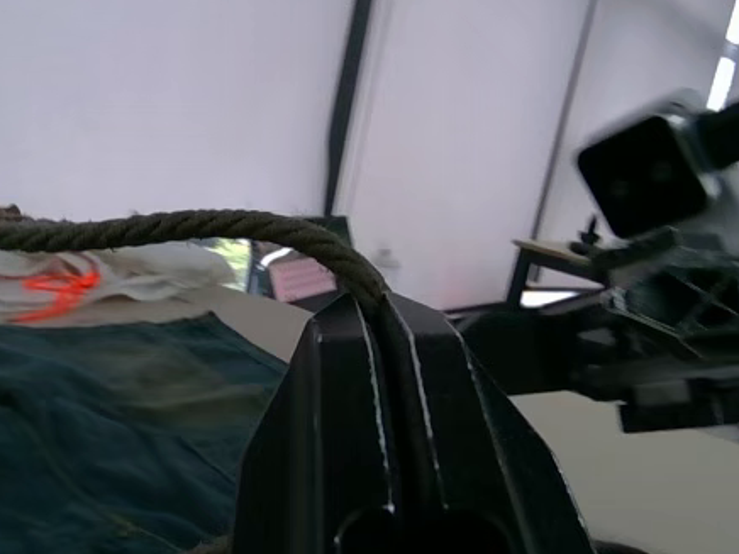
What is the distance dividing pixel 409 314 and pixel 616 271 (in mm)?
131

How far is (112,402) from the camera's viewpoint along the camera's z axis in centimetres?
43.3

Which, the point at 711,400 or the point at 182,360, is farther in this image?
the point at 182,360

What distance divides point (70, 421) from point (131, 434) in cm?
3.8

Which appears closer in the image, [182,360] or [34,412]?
[34,412]

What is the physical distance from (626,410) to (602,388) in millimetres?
14

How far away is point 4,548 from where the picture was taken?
27.6 centimetres

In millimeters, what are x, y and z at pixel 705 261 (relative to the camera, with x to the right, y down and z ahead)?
(101, -5, 209)

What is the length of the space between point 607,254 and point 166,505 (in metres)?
0.240

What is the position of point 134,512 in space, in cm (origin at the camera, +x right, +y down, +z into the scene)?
(-11.5, 11.4, 31.5)

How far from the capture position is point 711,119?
9.63 inches

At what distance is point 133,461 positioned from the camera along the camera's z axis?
1.176 ft

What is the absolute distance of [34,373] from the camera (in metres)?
0.433

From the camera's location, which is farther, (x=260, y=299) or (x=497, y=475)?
(x=260, y=299)

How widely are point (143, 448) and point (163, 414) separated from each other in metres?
0.063

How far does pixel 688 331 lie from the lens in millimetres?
197

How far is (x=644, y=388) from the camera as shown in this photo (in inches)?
8.93

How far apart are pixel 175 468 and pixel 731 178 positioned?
11.69 inches

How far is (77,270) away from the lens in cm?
67.4

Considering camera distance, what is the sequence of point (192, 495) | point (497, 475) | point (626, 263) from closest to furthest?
point (497, 475), point (626, 263), point (192, 495)

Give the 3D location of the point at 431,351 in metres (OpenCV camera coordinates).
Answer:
(0.007, 0.008, 0.075)

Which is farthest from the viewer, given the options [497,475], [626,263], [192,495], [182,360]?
[182,360]

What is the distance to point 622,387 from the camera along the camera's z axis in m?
0.229
